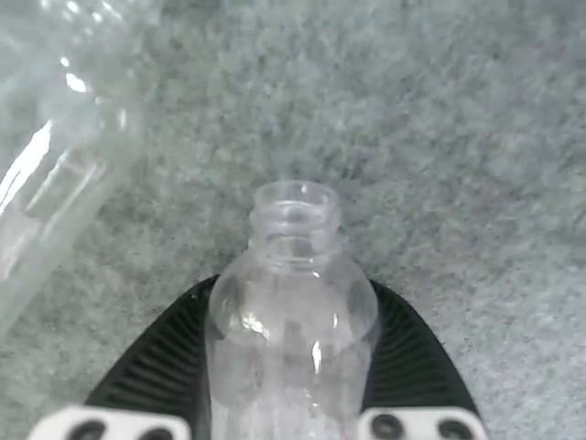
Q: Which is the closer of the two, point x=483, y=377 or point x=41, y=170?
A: point x=41, y=170
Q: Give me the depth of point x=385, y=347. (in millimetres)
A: 99
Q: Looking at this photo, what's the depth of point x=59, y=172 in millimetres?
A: 110
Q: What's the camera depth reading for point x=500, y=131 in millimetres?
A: 107
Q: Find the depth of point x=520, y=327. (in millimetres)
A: 131
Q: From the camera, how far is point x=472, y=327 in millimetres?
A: 131
